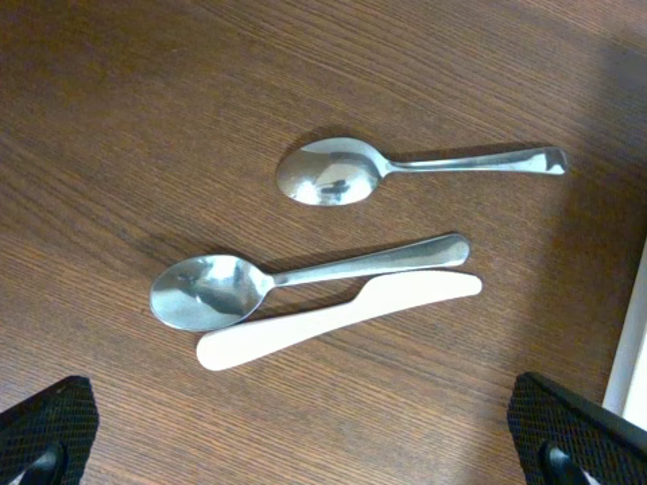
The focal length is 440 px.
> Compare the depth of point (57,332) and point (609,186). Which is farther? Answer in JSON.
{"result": "point (609,186)"}
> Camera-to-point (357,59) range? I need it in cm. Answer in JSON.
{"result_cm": 29.0}
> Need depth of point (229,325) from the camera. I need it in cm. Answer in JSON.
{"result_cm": 24.4}
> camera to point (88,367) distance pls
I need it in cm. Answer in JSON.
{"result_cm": 24.3}
